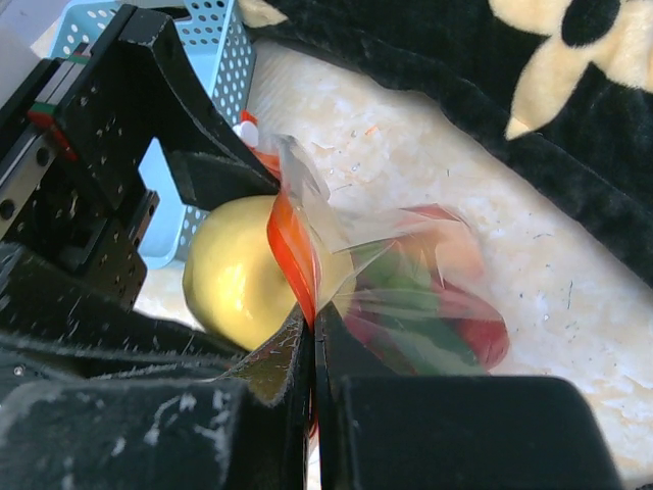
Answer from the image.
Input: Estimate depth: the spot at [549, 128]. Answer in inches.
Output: The spot at [549, 128] sits about 12in away.
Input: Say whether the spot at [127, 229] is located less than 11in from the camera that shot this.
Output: yes
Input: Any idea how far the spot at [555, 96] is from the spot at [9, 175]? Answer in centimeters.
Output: About 31cm, straight-line.
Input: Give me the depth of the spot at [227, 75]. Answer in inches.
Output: The camera is 16in from the spot at [227, 75].
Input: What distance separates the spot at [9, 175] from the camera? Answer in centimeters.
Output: Depth: 11cm.
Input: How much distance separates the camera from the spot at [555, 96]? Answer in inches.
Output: Depth: 11in.
